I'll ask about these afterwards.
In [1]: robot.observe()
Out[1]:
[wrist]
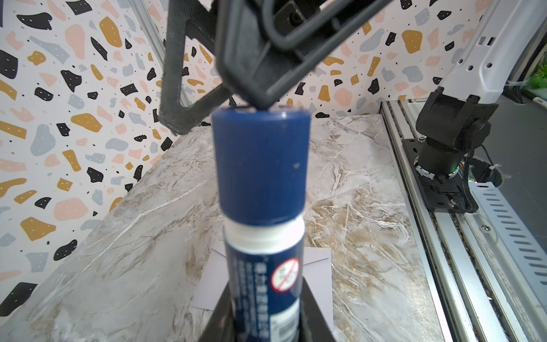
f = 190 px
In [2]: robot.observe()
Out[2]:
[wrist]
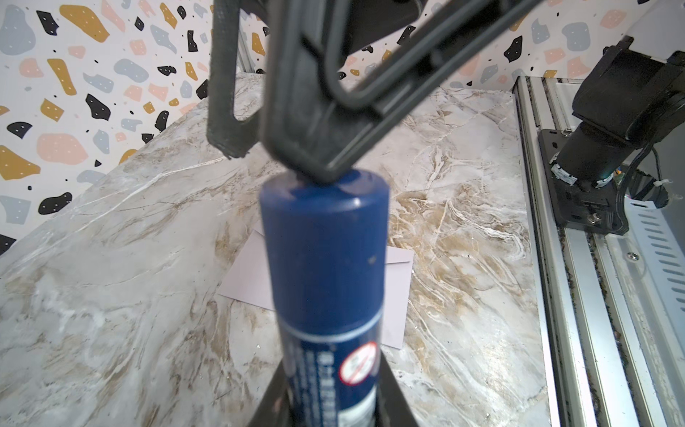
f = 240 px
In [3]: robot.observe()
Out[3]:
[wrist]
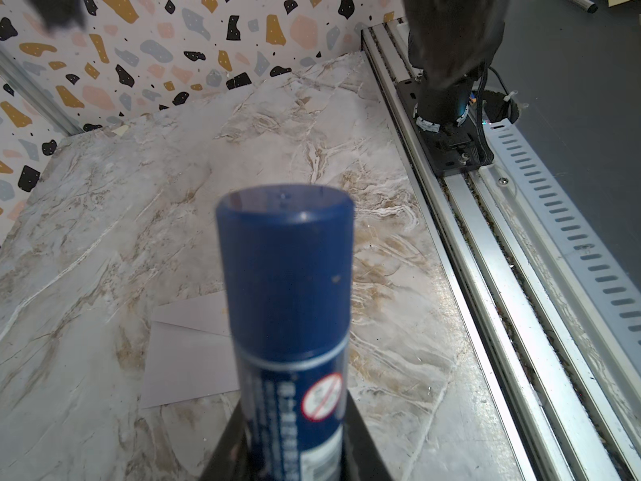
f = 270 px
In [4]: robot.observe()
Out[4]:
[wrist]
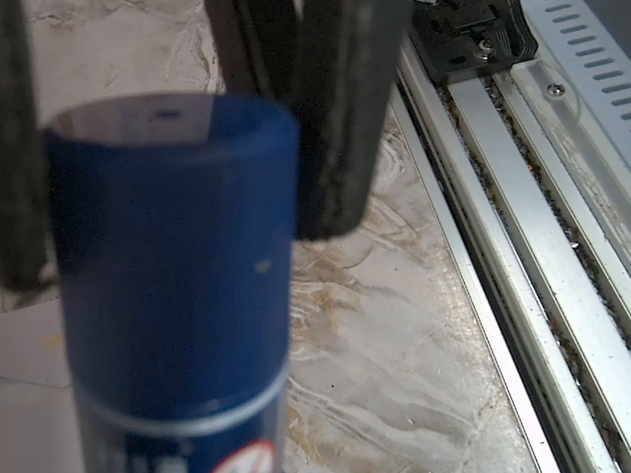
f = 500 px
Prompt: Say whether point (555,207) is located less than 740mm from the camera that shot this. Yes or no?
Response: yes

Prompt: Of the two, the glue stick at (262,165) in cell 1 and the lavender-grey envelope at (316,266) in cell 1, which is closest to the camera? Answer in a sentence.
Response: The glue stick is closer.

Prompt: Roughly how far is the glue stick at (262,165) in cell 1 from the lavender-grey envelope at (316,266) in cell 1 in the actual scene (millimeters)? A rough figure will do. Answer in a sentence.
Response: I get 311mm.

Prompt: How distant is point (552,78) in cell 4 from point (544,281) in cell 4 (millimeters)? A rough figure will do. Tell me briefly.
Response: roughly 141mm

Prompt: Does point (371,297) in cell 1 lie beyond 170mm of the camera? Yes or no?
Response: yes

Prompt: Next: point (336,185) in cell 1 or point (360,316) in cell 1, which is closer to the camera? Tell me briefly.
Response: Looks like point (360,316) in cell 1.

